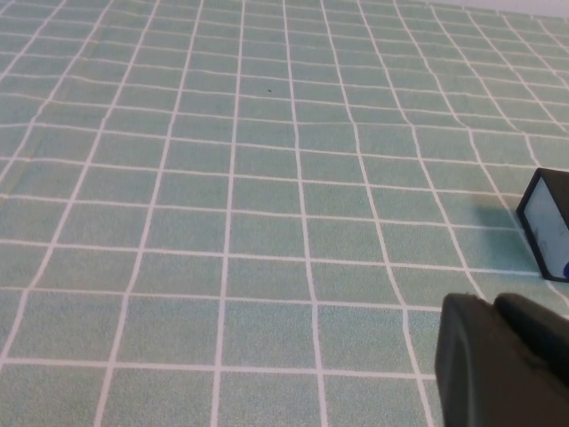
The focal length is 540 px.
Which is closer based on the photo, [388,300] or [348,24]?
[388,300]

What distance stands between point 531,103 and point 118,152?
38.0cm

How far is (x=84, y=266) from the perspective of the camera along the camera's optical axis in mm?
298

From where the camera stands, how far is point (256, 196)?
0.363 metres

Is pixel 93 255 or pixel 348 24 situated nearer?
pixel 93 255

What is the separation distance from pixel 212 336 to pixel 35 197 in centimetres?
15.6

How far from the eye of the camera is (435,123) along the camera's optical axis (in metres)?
0.467

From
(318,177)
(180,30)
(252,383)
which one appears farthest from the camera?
(180,30)

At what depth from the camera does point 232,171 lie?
38.2 cm

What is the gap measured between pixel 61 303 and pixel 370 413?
0.162 meters

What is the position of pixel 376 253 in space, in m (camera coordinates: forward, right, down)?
(0.330, 0.059, 0.020)

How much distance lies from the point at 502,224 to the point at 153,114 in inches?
10.84

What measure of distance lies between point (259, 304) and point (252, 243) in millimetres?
49

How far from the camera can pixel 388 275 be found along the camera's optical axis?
31.6 centimetres

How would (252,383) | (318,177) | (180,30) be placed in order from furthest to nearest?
(180,30), (318,177), (252,383)

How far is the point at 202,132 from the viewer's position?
0.418 metres

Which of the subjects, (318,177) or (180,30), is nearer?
(318,177)

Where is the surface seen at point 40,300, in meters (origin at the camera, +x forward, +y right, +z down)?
(0.277, -0.123, 0.041)

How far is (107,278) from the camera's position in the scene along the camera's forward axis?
0.292m

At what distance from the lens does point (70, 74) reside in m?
0.472

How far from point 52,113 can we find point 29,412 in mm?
259

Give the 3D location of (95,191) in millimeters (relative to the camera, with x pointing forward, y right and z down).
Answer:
(349, -120, -19)

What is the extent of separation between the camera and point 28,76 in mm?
461
